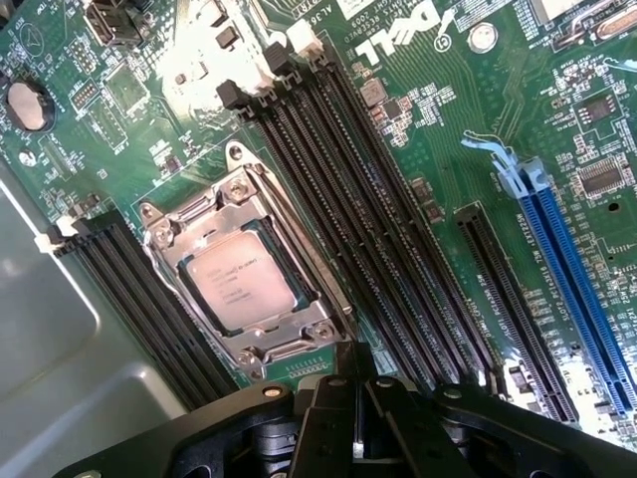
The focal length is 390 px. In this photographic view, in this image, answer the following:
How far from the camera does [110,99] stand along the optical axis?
16.2cm

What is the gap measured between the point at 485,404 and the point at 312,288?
7.9 cm

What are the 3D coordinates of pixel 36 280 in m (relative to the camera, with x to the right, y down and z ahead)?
(-0.137, 0.018, 0.188)

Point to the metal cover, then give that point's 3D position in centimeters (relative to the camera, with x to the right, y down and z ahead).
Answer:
(283, 344), at (-1.6, 4.5, 17.5)

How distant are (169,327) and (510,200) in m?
0.163

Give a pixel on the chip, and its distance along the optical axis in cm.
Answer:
(239, 281), 16.7 cm

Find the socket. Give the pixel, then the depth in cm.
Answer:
(164, 261), 17.9 cm

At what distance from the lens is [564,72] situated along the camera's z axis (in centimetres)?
11.2

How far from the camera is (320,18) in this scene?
0.126 meters

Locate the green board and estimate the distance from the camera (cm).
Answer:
[428, 129], 12.9 cm

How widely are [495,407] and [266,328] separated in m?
0.103

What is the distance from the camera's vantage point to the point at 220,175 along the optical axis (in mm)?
159

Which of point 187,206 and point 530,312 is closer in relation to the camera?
point 530,312

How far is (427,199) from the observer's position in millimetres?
137

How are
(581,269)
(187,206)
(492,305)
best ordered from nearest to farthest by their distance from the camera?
(581,269), (492,305), (187,206)

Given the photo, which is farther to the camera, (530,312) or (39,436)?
(39,436)

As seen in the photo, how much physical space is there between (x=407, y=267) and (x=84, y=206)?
15.5cm

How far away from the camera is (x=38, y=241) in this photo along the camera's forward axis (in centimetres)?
18.1

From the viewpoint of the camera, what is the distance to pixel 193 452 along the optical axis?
8.3 centimetres

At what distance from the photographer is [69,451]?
0.574 feet

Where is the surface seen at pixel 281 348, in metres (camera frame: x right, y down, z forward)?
(-0.017, 0.047, 0.176)
